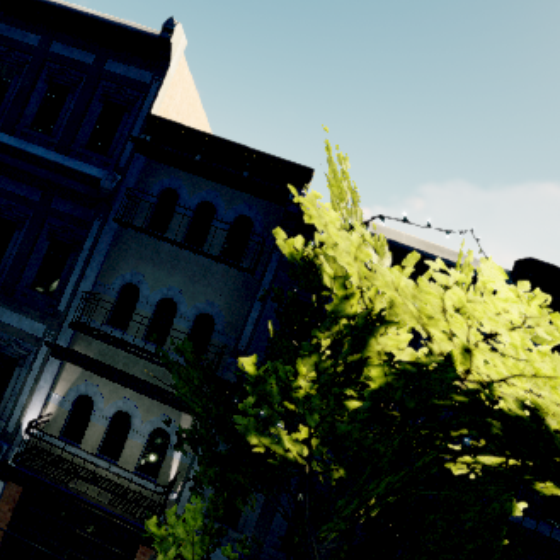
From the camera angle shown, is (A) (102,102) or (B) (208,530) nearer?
(B) (208,530)

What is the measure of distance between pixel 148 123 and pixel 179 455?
7.85 metres

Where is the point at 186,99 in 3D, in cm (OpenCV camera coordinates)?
(-285, -543, 1560)

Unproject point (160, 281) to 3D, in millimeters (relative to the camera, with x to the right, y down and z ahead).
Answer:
(-2920, -6, 12883)

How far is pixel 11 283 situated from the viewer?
12929 millimetres

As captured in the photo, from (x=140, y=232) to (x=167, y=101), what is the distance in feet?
13.0

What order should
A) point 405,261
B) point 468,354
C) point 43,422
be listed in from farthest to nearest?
point 43,422
point 405,261
point 468,354

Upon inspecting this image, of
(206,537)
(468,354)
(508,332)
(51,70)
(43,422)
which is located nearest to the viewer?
(508,332)

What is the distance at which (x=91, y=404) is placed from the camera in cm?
1284

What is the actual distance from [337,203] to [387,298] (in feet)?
8.15

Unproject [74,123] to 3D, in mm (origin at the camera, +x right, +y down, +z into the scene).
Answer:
(-5218, -3966, 12900)

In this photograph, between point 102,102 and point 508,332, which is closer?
point 508,332

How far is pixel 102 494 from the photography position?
12.5m

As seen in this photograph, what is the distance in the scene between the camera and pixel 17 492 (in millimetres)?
12199

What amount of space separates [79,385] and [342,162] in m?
8.21

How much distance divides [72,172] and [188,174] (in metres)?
2.83

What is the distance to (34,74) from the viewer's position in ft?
42.6

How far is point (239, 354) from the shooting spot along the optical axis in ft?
40.6

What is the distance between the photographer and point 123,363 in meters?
12.7

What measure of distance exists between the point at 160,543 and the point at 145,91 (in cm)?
992

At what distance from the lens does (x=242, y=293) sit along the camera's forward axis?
12872 mm

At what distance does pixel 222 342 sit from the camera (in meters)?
12.8
